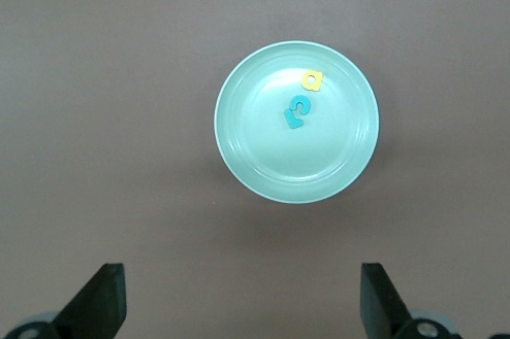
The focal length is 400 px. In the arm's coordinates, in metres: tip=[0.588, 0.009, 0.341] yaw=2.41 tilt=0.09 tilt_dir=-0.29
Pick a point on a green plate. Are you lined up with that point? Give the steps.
Green plate: pixel (297, 129)
Where the gripper would land: (284, 135)
Gap right in the image ≈ 0.017 m
Gap up in the image ≈ 0.008 m
Image right, in the arm's axes = (cos(yaw), sin(yaw)) = (cos(2.41), sin(2.41)) = (-0.744, 0.668)
Image up, in the arm's axes = (-sin(yaw), cos(yaw)) = (-0.668, -0.744)
Move = gap right × image right + gap up × image up = 0.017 × (-0.744, 0.668) + 0.008 × (-0.668, -0.744) = (-0.018, 0.005) m
New position = tip + move = (0.588, 0.009) + (-0.018, 0.005) = (0.570, 0.014) m
Distance to move = √((-0.018)² + 0.005²) = 0.019 m
Lined up (within 0.02 m)? 0.019 < 0.02, so yes
